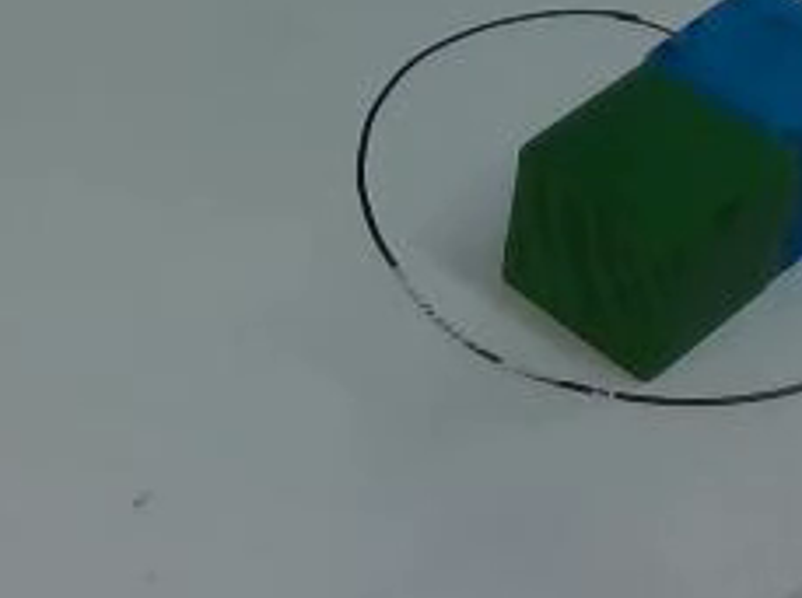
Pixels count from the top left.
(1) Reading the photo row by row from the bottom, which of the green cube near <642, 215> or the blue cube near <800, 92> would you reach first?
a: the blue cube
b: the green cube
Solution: b
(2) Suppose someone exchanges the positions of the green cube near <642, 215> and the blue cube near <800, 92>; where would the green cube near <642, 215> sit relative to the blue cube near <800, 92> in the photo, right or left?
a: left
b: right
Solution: b
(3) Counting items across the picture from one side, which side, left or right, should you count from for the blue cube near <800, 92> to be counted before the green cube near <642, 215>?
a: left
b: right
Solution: b
